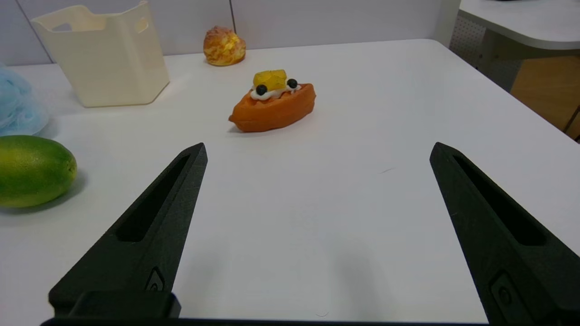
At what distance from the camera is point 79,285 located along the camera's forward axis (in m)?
0.06

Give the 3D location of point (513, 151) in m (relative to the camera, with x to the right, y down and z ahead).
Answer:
(0.223, -0.014, 0.294)

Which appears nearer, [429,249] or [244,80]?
[429,249]

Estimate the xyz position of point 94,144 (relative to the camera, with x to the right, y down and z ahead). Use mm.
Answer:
(-240, -25, 355)

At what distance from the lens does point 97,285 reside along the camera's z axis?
0.06 metres

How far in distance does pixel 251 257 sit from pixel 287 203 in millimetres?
60

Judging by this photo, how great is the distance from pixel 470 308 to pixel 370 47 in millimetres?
497

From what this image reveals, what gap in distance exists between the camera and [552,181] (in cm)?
25.8

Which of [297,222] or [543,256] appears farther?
[297,222]

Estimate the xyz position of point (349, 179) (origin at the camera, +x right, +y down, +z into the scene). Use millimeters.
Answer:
(54, 13, 276)

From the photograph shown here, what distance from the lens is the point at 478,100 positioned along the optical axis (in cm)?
37.9

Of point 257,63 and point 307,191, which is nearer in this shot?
point 307,191

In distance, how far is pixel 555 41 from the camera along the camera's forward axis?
1.680ft

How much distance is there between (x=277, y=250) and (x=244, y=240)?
0.093 ft

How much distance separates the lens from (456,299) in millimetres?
183

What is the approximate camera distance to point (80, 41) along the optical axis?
14.63 inches

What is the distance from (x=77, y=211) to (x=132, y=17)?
262 millimetres

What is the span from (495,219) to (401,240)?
0.15m

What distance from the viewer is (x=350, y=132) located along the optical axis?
0.34m

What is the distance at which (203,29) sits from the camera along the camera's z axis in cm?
58.4

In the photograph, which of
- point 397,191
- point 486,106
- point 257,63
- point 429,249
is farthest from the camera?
point 257,63

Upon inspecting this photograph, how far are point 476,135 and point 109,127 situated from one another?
1.474 ft

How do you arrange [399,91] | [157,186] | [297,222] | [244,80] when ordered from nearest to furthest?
[157,186] → [297,222] → [399,91] → [244,80]
